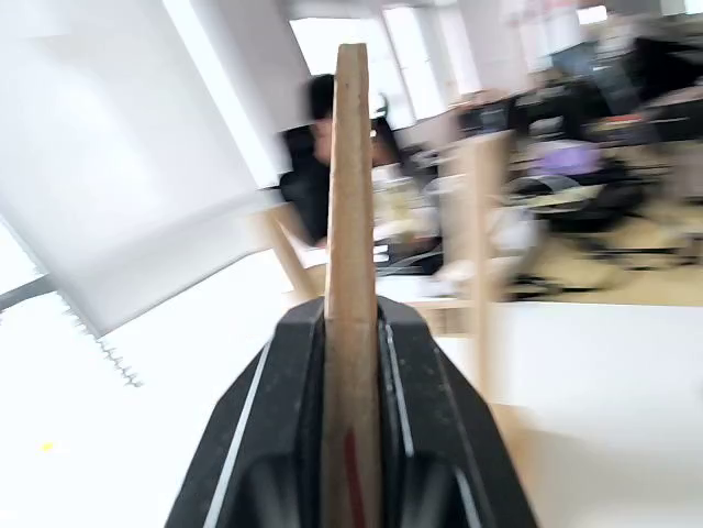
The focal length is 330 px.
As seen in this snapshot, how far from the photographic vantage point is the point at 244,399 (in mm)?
62

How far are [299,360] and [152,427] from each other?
50.8cm

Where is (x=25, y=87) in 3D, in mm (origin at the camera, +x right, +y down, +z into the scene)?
(-1241, -748, 1239)

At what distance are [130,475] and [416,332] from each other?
1.541 feet

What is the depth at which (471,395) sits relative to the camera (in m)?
0.061

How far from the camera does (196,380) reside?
532mm

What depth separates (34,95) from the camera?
1261 millimetres

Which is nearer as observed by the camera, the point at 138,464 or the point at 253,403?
the point at 253,403

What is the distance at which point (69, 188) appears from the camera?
135.1 cm

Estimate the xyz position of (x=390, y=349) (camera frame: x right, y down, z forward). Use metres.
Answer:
(0.008, 0.014, 0.069)

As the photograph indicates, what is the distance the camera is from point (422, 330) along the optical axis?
0.071 meters

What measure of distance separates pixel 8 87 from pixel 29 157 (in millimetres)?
262

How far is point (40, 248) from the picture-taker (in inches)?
49.76

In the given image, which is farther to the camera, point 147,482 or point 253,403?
point 147,482

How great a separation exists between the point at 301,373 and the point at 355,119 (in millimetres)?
83

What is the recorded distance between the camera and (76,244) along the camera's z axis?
1359 mm

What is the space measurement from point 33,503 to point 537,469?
1.854 ft

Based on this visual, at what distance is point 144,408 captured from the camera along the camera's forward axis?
20.11 inches

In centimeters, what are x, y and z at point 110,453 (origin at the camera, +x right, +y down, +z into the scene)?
(-31.7, 22.4, 43.8)

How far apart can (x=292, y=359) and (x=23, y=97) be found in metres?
1.845
